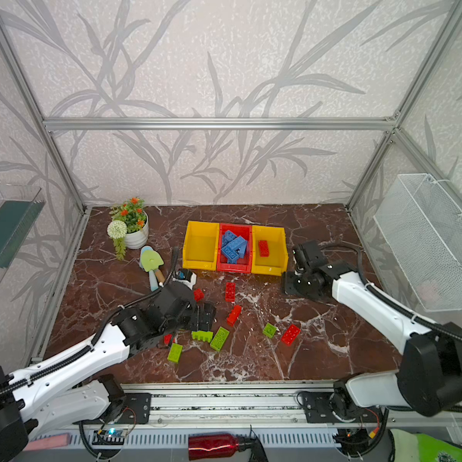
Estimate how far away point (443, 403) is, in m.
0.42
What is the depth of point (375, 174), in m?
1.10
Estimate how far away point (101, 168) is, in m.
1.12
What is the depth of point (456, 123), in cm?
76.5
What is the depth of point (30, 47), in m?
0.80
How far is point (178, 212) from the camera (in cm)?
121.9
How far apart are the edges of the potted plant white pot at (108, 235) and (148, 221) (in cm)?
14.8
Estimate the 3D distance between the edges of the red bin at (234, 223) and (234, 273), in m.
0.19
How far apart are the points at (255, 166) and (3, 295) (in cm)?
94.8
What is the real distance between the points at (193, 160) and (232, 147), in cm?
15.9
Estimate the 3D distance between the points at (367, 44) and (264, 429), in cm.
108.7
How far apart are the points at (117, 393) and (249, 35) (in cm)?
98.4
